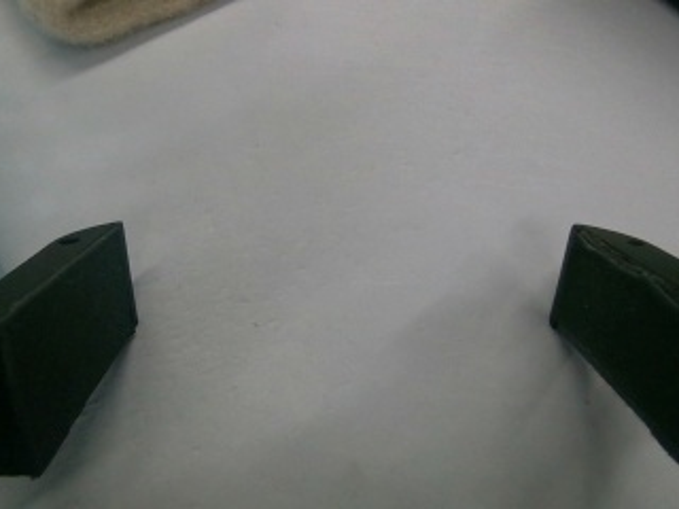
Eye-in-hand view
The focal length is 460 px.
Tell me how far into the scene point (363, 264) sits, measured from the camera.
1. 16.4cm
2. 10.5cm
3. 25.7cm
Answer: 2
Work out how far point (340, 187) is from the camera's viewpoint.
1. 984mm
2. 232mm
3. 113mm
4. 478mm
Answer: 3
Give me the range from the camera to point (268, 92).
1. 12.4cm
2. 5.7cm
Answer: 1
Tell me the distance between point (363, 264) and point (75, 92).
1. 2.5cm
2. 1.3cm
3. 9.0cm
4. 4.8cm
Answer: 3
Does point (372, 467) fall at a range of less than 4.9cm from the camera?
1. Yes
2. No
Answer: 2
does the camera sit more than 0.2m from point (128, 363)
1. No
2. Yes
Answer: 1
